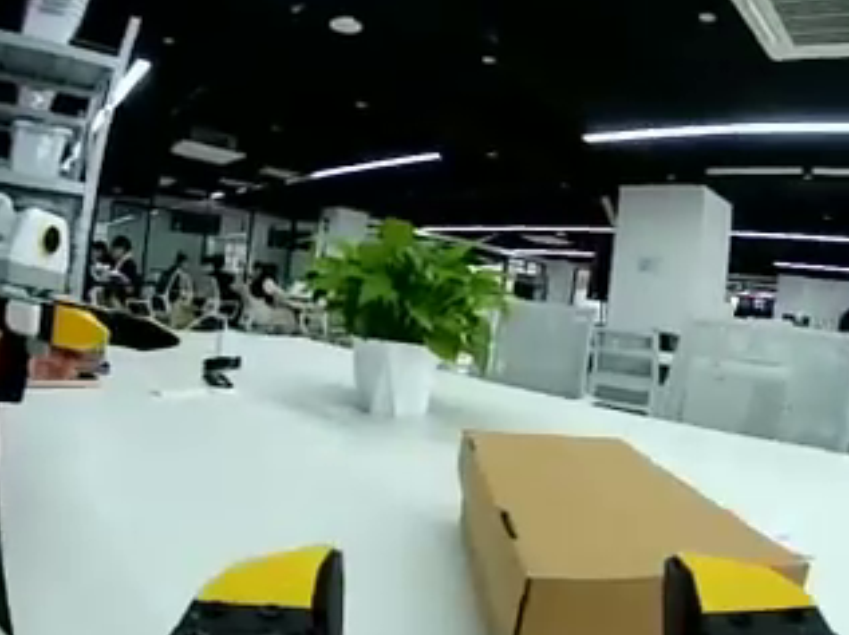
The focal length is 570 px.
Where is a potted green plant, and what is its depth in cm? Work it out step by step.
Location: (405, 293)
Opposite edges: (354, 341), (491, 273)
Size in the image = √((491 − 354)² + (341 − 273)²) = 153 px
Physical size ≈ 25.7 cm
Depth = focal length × physical size ÷ size in the image = 570 × 25.7 ÷ 153 = 95.7 cm
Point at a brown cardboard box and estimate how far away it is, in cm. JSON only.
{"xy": [574, 521], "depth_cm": 30.1}
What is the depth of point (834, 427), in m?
0.992
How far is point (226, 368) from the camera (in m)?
1.114
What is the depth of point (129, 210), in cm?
511.8
